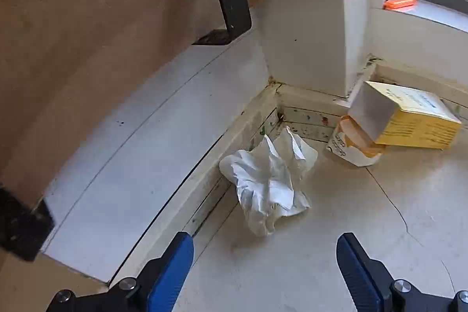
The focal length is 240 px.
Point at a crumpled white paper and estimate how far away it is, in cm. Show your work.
Position in the image: (272, 181)
Edge pixels: (258, 143), (296, 215)
Size in pixels = √((296 - 258)² + (215 - 143)²) = 81 px
Actual size ≈ 6.9 cm
Depth = focal length · actual size / size in pixels = 240 · 6.9 / 81 = 20.4 cm
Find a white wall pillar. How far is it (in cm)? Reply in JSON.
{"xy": [309, 26], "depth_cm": 18.3}
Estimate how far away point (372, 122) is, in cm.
18.1
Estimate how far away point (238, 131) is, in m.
0.230
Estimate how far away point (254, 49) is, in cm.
22.0
